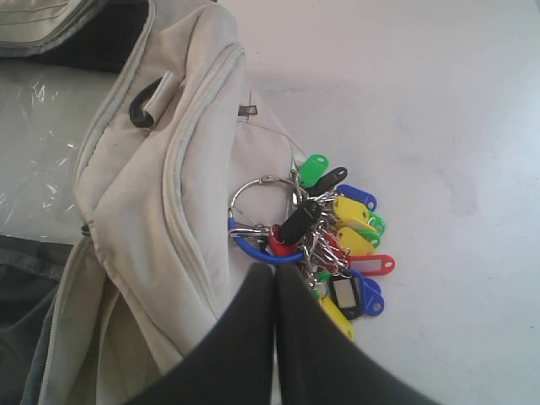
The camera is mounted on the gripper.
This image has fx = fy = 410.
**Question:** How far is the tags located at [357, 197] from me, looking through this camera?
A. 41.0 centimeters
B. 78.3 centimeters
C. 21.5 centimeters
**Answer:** A

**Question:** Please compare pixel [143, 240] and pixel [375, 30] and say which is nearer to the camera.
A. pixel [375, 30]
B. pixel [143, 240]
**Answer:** B

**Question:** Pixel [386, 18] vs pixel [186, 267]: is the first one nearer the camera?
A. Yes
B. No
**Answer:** B

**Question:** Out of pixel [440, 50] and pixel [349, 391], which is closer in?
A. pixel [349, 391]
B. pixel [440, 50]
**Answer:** A

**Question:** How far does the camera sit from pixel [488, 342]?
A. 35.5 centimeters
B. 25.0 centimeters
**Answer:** A

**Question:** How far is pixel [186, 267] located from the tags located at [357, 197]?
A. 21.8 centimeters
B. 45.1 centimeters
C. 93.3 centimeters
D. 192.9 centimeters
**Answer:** A

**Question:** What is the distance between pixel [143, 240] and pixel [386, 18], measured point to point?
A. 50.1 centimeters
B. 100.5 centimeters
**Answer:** A

